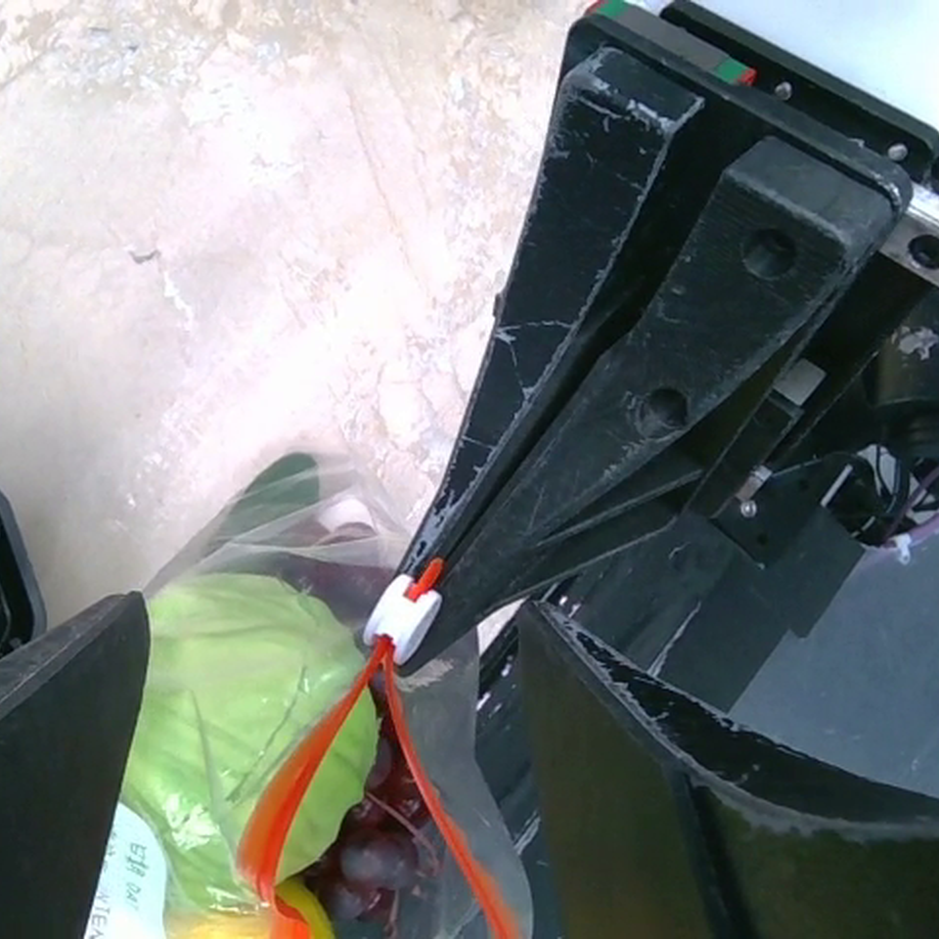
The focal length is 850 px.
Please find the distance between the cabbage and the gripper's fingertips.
The gap is 9.3 centimeters.
